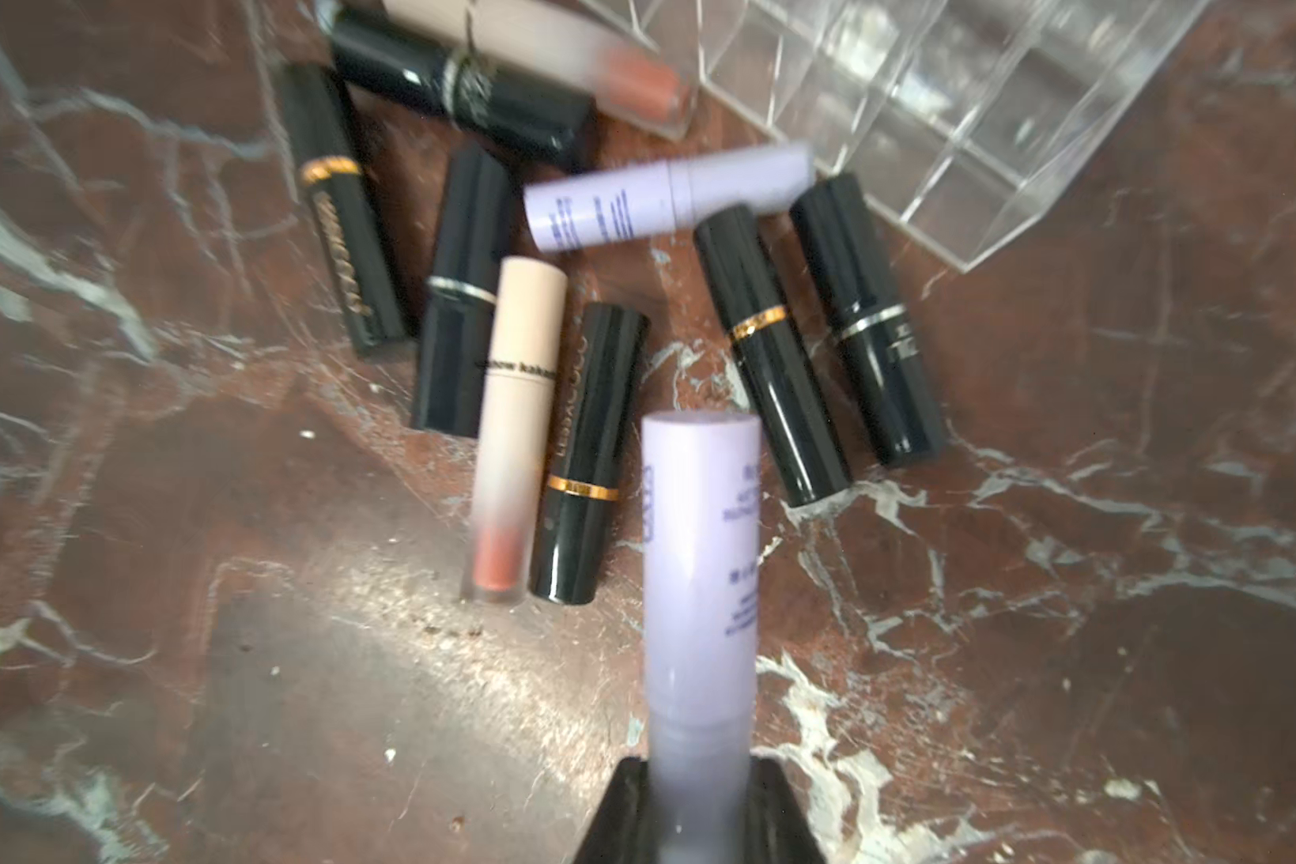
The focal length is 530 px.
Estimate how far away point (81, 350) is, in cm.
17.3
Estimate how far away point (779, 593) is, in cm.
16.3
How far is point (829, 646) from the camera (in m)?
0.163
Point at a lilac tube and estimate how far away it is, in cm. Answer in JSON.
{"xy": [698, 446], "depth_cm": 6.9}
